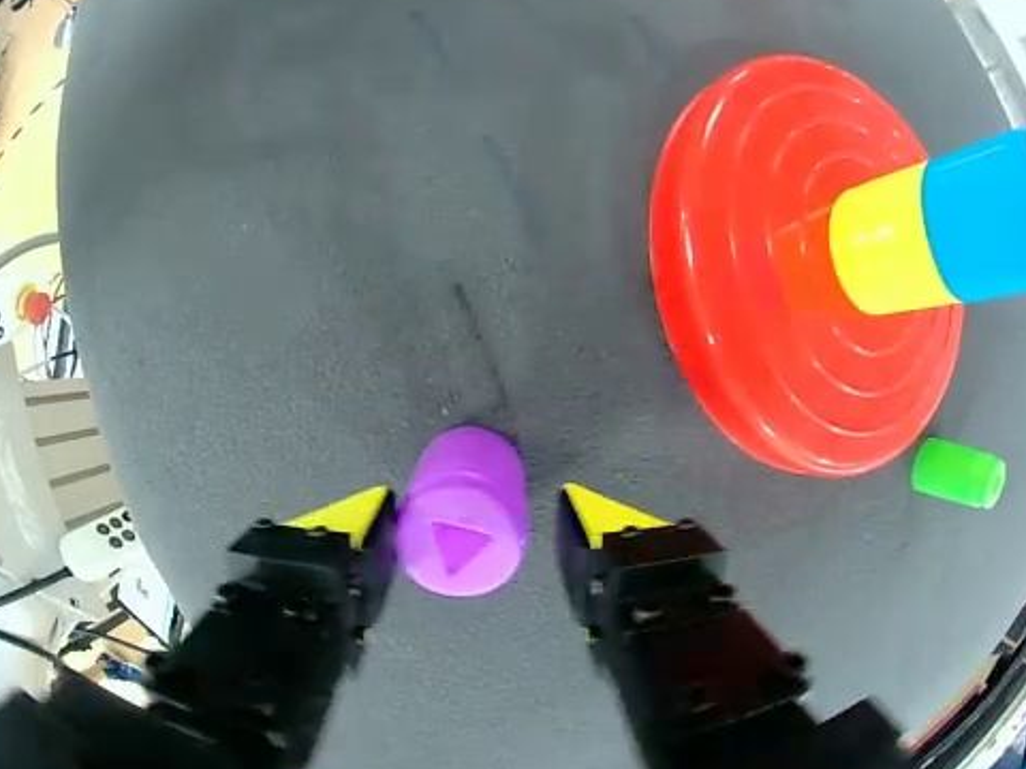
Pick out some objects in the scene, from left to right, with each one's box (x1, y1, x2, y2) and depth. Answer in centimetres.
1. purple cylinder: [395, 427, 530, 596], 9.2 cm
2. red round plate: [650, 56, 962, 476], 12.6 cm

